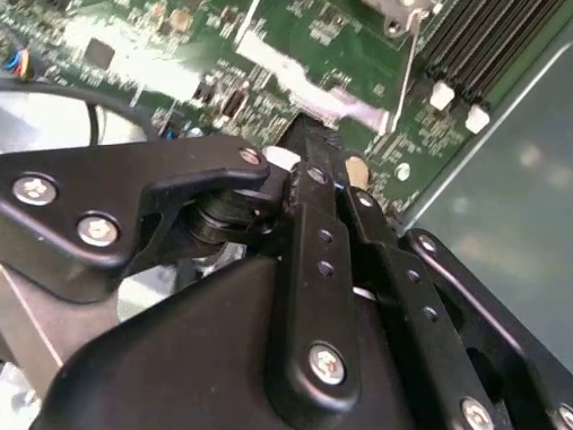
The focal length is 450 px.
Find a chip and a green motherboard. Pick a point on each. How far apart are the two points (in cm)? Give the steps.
Chip: at (100, 53), depth ≈ 18.9 cm
Green motherboard: at (138, 24), depth ≈ 18.5 cm
Gap across the image ≈ 2.1 cm
Depth gap = 18.9 − 18.5 = 0.4 cm
Distance = √(gap across the image² + depth gap²) = √(2.1² + 0.4²) = 2.1 cm
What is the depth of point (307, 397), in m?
0.059
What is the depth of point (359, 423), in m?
0.066
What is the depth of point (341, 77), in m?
0.199
